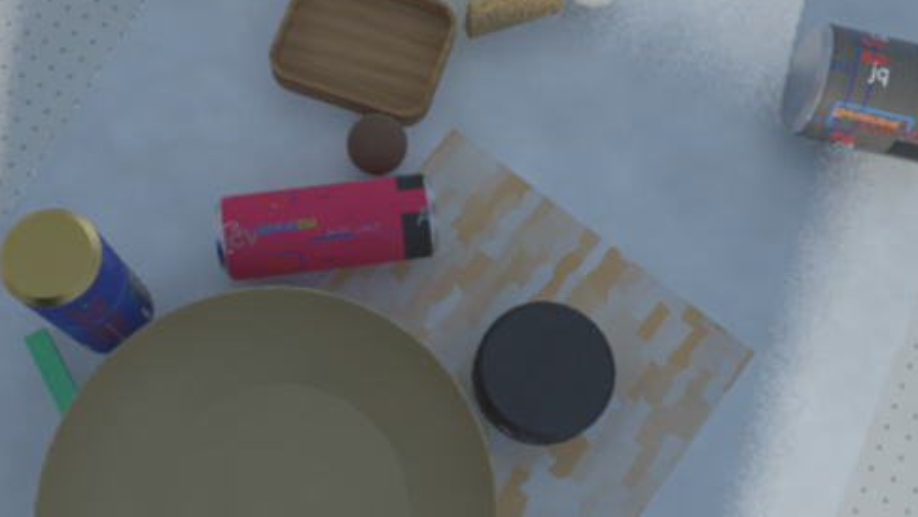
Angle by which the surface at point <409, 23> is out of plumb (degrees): 90 deg
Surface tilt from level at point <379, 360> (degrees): 46 deg
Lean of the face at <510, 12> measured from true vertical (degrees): 1 deg
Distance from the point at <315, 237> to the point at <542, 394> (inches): 6.5 inches
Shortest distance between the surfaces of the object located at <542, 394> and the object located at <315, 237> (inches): 2.2 inches
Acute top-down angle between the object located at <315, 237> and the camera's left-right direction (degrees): 8 deg
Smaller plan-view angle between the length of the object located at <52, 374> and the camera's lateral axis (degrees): 59 deg
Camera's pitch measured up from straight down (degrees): 17 deg
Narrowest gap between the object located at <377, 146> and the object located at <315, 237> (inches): 0.3 inches
